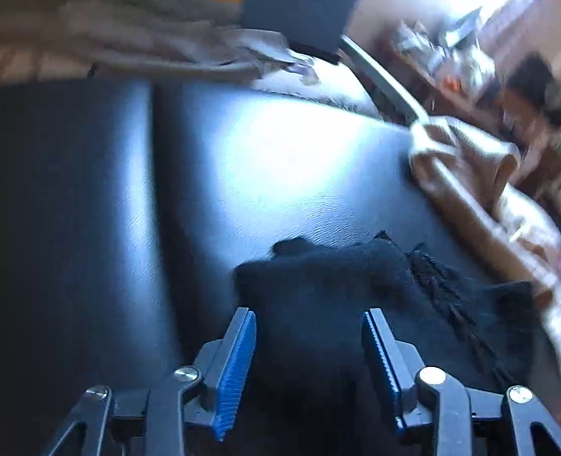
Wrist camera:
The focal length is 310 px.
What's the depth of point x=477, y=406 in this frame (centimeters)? 6.0
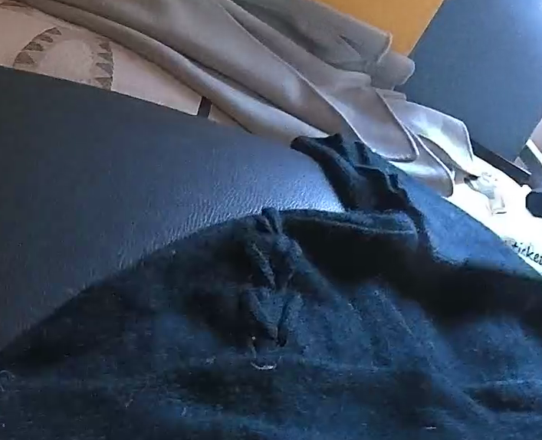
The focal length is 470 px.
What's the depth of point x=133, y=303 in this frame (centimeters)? 15.0
